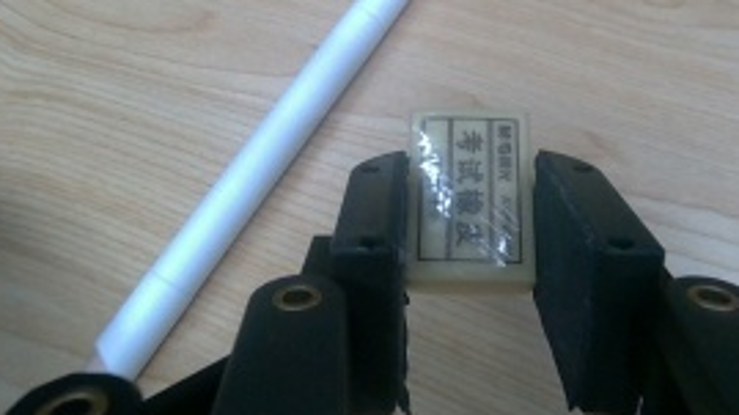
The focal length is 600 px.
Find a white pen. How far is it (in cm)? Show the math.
Location: (138, 328)
Edge pixels: (242, 152), (278, 178)
Size in the image = sqrt((278 - 242)^2 + (178 - 152)^2) = 44 px
Real size: about 1.1 cm
Depth = focal length * real size / size in the image = 600 * 1.1 / 44 = 15.0 cm
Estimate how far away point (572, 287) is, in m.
0.082
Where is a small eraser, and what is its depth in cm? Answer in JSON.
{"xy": [471, 191], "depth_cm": 11.0}
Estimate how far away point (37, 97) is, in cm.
18.2
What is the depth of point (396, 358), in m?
0.080
